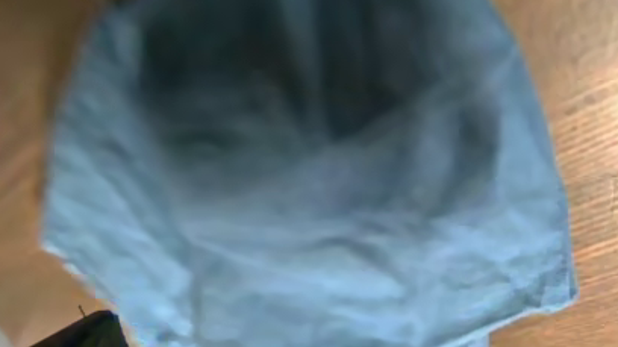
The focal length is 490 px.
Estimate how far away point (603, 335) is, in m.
0.184
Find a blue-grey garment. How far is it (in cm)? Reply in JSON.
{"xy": [317, 167], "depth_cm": 14.3}
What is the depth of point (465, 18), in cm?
13.0
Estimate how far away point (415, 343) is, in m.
0.178
